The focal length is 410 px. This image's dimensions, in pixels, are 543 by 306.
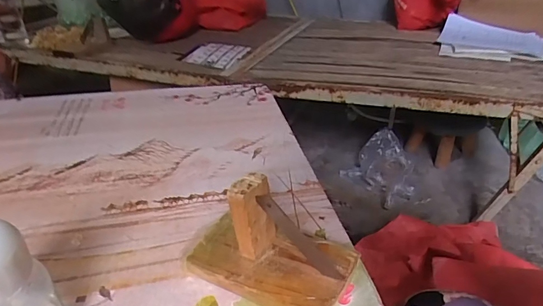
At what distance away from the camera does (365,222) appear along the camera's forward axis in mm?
1102

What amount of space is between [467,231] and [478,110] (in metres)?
0.295

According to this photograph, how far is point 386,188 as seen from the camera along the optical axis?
118.0 cm

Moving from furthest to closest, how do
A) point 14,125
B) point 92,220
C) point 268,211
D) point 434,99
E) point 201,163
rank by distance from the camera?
point 434,99
point 14,125
point 201,163
point 92,220
point 268,211

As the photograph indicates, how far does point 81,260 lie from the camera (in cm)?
41.4

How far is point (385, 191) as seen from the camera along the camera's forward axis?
117.0cm

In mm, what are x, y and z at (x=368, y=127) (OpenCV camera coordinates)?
(357, -91, 1474)

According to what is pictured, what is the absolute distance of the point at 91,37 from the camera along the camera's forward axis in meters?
1.418

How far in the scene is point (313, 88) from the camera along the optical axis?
3.357ft

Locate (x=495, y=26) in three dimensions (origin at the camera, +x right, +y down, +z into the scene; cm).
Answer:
(58.8, -33.2, 104.4)

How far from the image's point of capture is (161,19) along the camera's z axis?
1406mm

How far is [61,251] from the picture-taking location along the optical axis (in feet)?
1.391

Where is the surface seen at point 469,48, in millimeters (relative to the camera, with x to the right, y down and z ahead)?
(518, -274, 1042)

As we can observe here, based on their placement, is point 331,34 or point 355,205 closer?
point 355,205

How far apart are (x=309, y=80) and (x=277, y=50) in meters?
0.239

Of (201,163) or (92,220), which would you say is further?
(201,163)

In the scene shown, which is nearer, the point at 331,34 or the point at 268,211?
the point at 268,211

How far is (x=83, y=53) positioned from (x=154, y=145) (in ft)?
3.052

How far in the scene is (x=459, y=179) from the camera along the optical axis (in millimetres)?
1211

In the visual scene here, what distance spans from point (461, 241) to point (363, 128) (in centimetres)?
64.2

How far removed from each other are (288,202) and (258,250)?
117mm

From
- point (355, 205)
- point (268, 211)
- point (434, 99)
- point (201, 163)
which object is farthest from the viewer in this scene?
point (355, 205)

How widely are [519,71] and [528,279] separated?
51.6 cm
